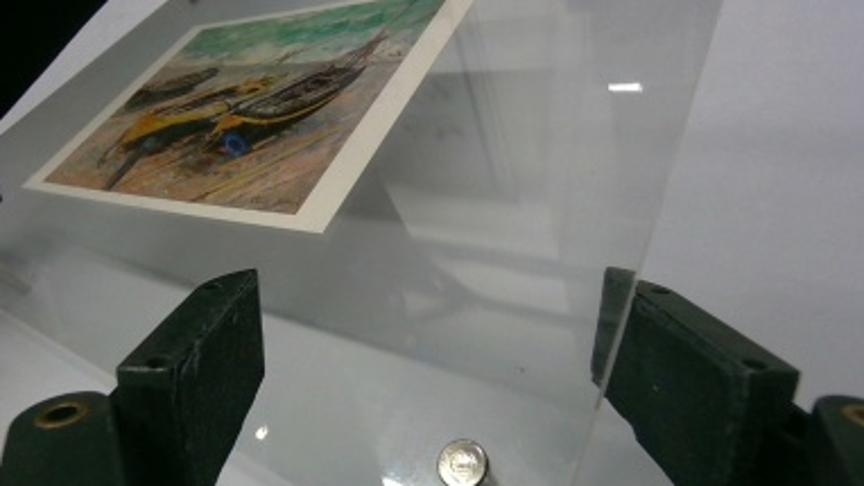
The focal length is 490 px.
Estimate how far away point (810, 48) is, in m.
0.15
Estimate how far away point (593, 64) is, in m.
0.19
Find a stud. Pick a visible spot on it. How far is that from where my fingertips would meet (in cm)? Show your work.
Where the fingertips would meet: pixel (426, 308), depth ≈ 11.2 cm
Stud: pixel (464, 464), depth ≈ 13.2 cm
Ahead = object depth − fingertip depth = 13.2 − 11.2 = 2.0 cm
Right of the fingertips ≈ 1.2 cm
Down from the fingertips ≈ 4.3 cm
Total distance = √(ahead² + right² + down²) = √(2.0² + 1.2² + 4.3²) = 4.9 cm
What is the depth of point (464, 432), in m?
0.14
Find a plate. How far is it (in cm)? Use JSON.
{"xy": [498, 204], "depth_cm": 17.2}
